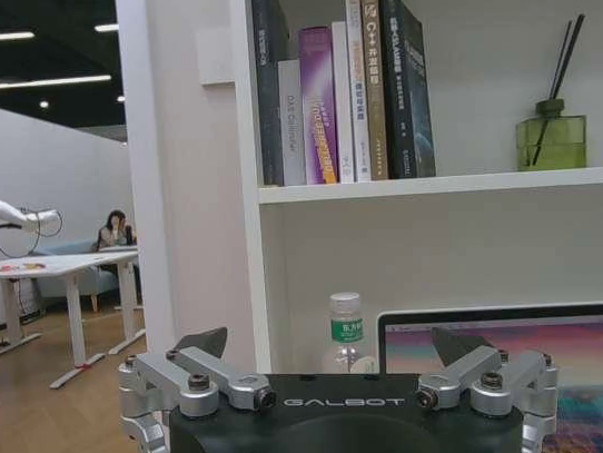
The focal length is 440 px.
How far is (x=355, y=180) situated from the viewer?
22.33 inches

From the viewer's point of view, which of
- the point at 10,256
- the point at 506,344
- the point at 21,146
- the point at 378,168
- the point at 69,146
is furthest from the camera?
the point at 69,146

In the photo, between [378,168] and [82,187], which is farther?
[82,187]

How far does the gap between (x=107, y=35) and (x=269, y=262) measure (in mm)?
6557

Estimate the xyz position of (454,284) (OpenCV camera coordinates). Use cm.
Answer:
(26.1, 9.9, 74.2)

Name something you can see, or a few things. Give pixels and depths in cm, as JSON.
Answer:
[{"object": "laptop screen", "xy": [601, 396], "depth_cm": 42.8}]

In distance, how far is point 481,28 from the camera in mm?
711

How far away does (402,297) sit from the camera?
2.460 feet

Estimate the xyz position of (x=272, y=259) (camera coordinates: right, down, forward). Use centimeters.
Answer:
(-4.0, 4.6, 59.7)

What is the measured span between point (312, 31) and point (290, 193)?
18.4cm

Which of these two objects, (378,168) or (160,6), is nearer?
(378,168)

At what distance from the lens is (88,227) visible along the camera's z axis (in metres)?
5.446

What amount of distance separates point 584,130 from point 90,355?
3.507m

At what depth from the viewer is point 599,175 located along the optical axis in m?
0.406

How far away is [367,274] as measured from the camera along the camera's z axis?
29.57 inches

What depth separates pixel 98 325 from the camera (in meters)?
4.188

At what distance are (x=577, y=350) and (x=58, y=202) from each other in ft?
17.898

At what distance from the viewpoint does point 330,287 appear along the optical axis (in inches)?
29.76
